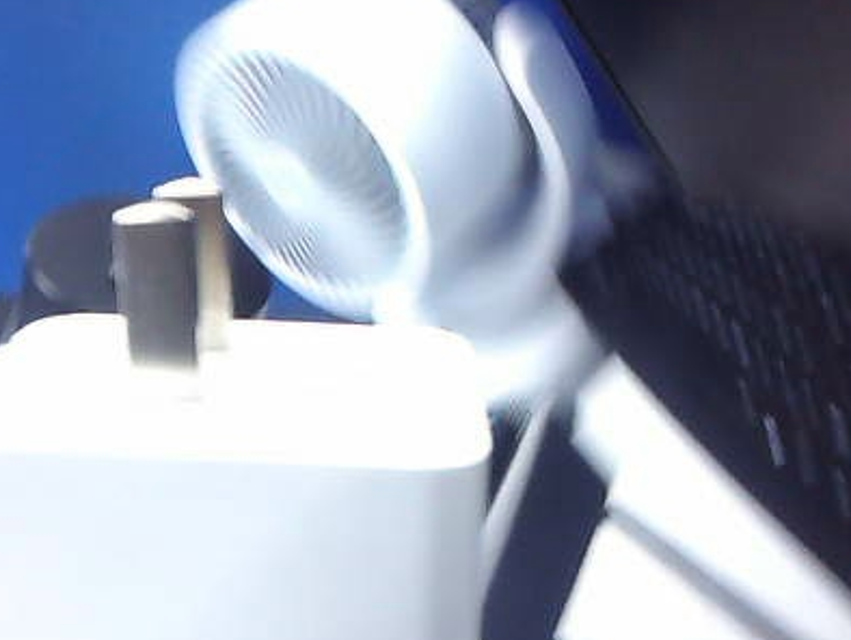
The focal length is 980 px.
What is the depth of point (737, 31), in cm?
30.0
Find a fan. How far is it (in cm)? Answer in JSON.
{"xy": [396, 158], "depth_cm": 51.2}
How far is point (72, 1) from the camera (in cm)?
64.1
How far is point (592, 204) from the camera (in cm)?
65.9
